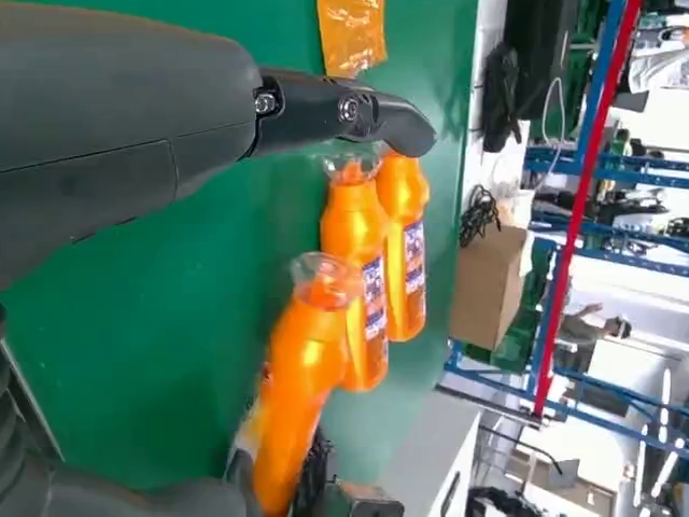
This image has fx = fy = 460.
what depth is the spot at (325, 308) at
About 407 mm.
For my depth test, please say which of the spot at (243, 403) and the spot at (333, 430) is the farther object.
The spot at (333, 430).
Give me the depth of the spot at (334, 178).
About 487 mm.
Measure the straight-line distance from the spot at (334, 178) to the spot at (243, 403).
About 247 mm.
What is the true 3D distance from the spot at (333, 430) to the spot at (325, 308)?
About 307 mm.
